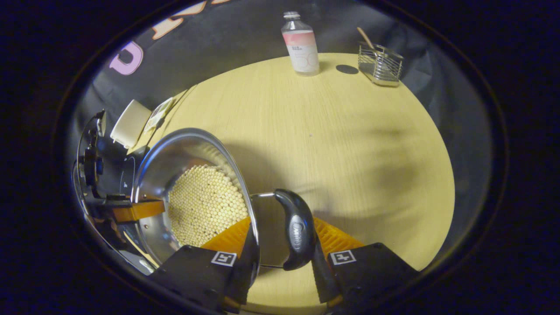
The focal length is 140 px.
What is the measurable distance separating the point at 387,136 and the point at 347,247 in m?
0.195

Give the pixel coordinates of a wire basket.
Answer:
[380,63]

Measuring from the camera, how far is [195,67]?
312mm

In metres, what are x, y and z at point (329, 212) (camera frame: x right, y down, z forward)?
(0.060, 0.072, 0.156)

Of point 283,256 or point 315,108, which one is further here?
point 315,108

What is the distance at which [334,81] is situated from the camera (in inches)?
9.45

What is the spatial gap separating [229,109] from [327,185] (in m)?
0.252

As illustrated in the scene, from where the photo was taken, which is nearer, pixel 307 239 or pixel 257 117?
pixel 307 239

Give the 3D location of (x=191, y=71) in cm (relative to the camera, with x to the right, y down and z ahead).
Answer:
(-32.1, -36.3, 32.6)

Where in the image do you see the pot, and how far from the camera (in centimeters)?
(175,153), 18.6 centimeters

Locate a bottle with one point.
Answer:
(301, 46)

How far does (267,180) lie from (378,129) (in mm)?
196

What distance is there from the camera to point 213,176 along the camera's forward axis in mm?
201

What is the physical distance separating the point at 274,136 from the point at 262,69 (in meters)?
0.269

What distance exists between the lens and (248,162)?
0.206 m

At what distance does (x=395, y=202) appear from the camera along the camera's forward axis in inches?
5.38

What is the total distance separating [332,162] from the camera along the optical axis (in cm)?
17.9

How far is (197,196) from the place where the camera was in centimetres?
19.8

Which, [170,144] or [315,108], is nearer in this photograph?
[170,144]

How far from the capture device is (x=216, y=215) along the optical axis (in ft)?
0.582
